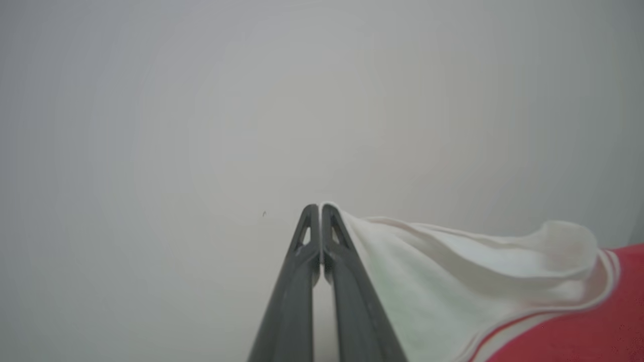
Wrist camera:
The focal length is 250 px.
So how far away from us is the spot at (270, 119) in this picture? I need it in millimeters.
434 millimeters
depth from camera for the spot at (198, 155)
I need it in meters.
0.417 meters
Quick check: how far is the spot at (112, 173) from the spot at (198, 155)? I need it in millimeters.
135 millimeters
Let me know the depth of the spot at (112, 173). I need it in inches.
15.3 inches
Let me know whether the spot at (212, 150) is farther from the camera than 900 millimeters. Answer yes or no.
no
